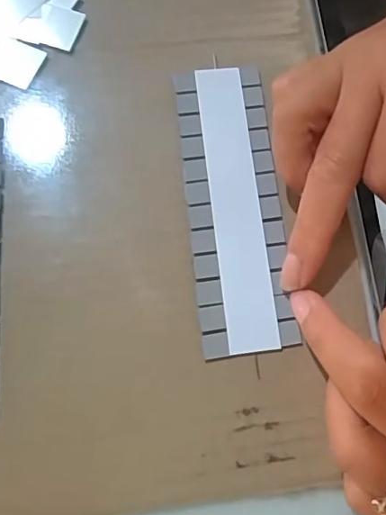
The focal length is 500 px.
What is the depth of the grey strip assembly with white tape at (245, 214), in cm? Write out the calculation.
Edge pixels: (213, 68), (253, 354)
Physical size ≈ 12.4 cm
Size in the image = sqrt((253 - 213)^2 + (354 - 68)^2) = 289 px
Depth = focal length * physical size / size in the image = 500 * 12.4 / 289 = 21.5 cm
